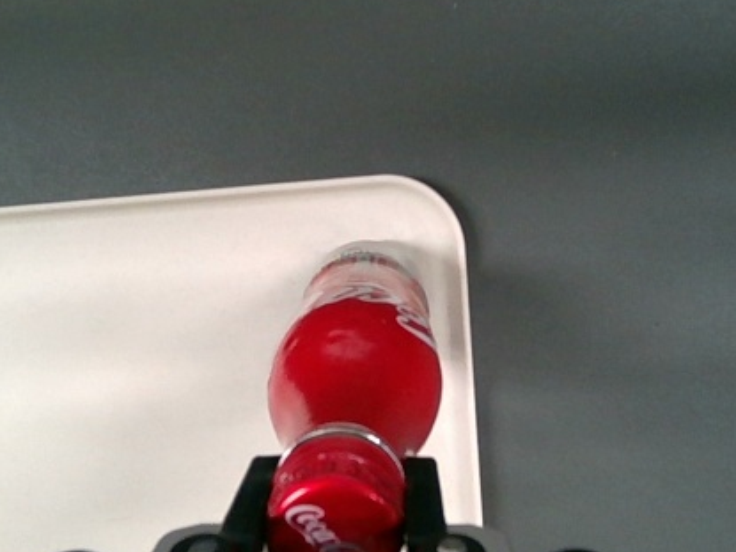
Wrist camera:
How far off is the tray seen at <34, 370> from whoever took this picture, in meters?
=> 0.335 meters
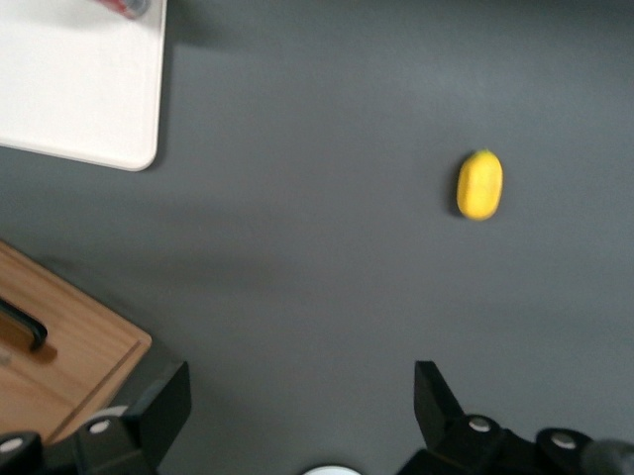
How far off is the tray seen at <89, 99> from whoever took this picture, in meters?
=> 0.477 meters
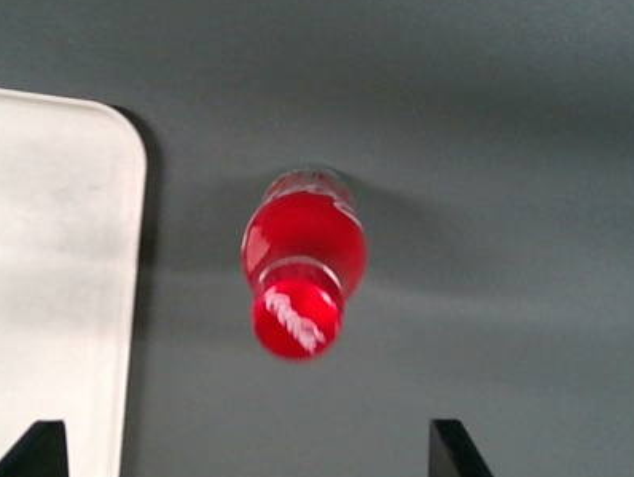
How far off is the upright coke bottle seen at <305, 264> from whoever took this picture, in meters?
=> 0.193 meters
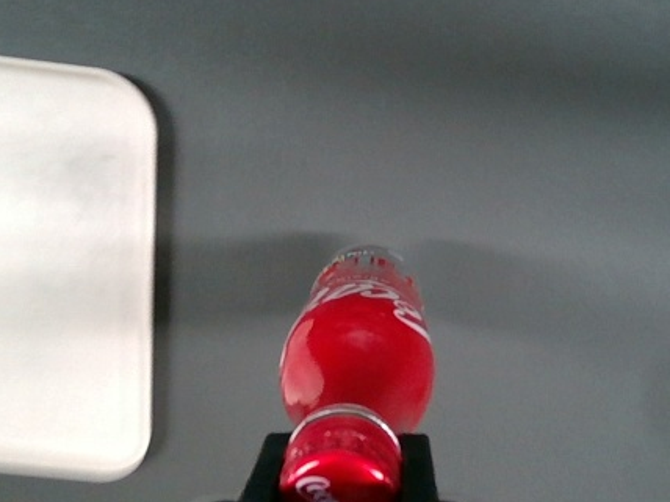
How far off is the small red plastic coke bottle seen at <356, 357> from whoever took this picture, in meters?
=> 0.174 meters
